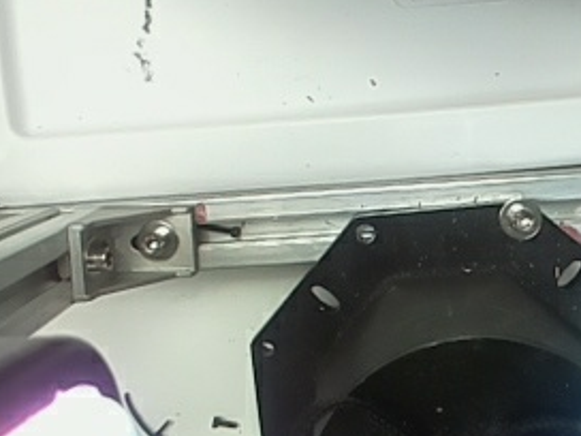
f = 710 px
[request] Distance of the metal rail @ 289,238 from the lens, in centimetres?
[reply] Around 28.1cm
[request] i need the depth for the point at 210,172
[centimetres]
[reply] Around 28.3cm
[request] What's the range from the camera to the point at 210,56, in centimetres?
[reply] Around 27.9cm
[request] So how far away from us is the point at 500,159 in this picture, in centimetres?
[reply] Around 26.5cm
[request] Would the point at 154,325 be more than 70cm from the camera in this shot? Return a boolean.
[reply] False
